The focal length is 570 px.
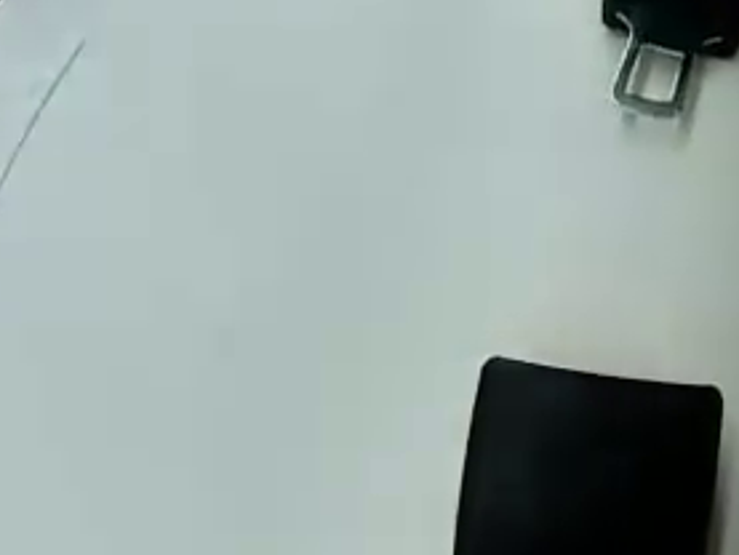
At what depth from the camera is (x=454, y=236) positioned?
158mm

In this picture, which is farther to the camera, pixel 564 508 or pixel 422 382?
pixel 422 382

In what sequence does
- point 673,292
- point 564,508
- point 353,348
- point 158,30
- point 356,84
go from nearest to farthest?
point 564,508 < point 673,292 < point 353,348 < point 356,84 < point 158,30

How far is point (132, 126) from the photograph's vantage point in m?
0.245

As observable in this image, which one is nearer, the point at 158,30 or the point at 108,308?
the point at 108,308

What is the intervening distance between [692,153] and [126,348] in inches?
7.72

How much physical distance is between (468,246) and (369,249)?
30 mm

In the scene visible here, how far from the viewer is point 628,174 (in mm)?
147

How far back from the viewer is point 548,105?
0.546ft

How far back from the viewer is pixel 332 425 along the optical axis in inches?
5.88

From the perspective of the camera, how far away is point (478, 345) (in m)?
0.143

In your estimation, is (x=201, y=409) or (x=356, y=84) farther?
(x=356, y=84)

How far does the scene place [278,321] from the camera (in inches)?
6.64

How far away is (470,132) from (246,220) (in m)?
0.079

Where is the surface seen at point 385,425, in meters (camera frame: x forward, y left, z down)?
(0.144, -0.003, 0.038)

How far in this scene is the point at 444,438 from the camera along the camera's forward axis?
0.137 meters

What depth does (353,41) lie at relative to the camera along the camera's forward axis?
8.30 inches

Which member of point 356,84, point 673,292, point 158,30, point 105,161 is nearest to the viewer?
point 673,292

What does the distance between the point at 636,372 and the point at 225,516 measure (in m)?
0.121

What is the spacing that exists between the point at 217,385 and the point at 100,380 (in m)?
0.059

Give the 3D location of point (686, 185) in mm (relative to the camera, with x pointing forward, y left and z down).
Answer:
(140, -87, -29)

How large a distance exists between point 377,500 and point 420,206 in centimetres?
8.4

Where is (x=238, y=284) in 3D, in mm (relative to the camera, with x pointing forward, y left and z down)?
(180, 43, 1)
